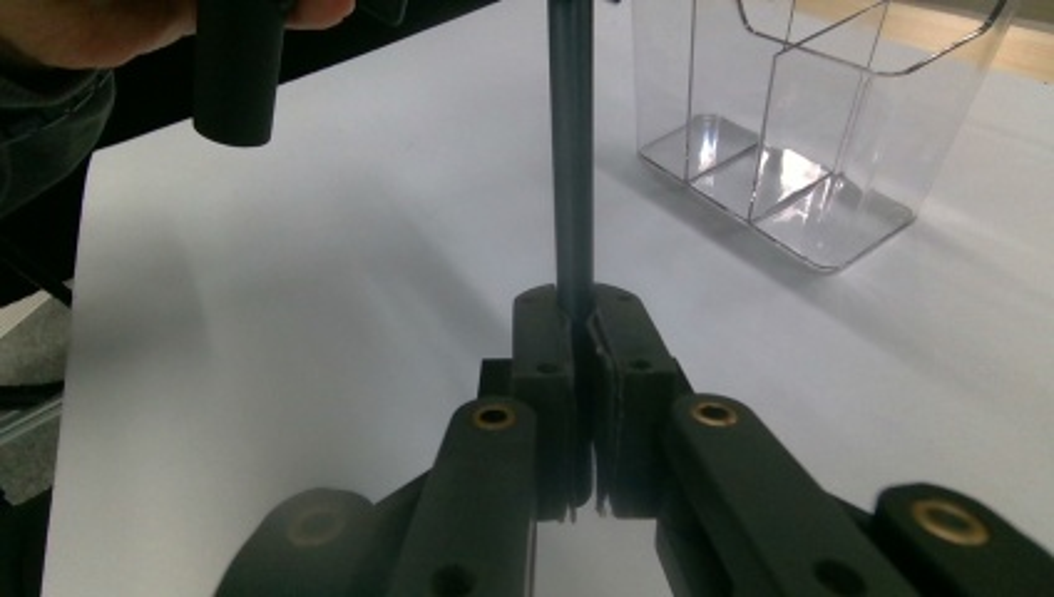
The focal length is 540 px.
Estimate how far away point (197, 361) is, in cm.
25.0
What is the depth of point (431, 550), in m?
0.048
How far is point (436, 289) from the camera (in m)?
0.254
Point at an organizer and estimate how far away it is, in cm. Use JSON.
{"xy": [806, 93], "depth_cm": 18.4}
